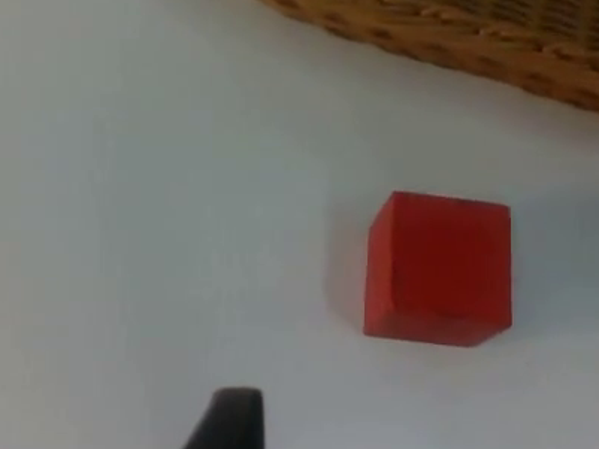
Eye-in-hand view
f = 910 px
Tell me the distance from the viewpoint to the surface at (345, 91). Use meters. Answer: approximately 0.425 m
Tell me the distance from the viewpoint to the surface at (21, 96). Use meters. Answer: approximately 0.404 m
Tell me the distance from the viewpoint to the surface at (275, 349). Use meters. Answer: approximately 0.381 m
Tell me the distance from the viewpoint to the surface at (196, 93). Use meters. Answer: approximately 0.415 m
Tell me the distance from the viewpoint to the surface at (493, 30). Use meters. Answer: approximately 0.370 m
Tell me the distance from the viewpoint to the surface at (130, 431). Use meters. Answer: approximately 0.363 m
